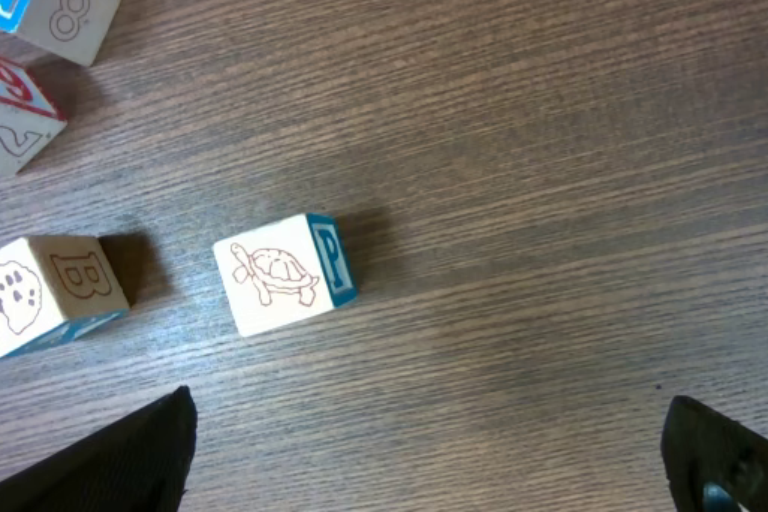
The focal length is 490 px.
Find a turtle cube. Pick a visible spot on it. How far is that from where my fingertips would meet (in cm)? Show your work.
Where the fingertips would meet: pixel (428, 419), depth ≈ 9.5 cm
Turtle cube: pixel (282, 262), depth ≈ 14.2 cm
Forward = object depth − fingertip depth = 14.2 − 9.5 = 4.7 cm
Right of the fingertips ≈ -4.3 cm
Down from the fingertips ≈ -2.8 cm
Distance = √(forward² + right² + down²) = √(4.7² + (-4.3)² + (-2.8)²) = 7.0 cm
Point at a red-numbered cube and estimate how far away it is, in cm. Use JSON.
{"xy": [9, 120], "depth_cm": 16.2}
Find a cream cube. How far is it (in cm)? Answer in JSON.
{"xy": [53, 8], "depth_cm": 15.8}
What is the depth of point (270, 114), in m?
0.174
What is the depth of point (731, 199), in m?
0.159
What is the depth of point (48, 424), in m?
0.182
